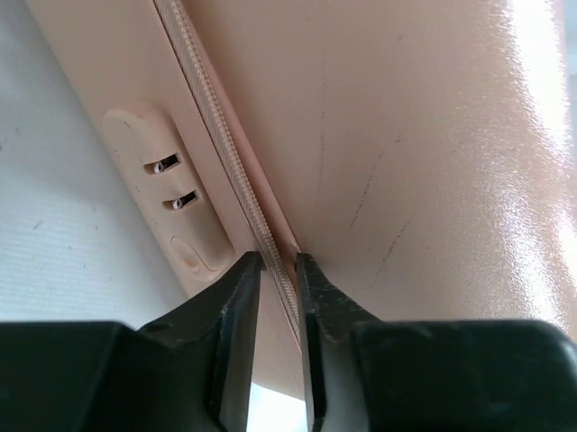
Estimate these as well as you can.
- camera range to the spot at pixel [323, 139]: 12.2 cm
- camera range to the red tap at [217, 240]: Not in this picture
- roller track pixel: Roller track not visible
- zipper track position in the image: [216, 135]
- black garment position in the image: Not in view
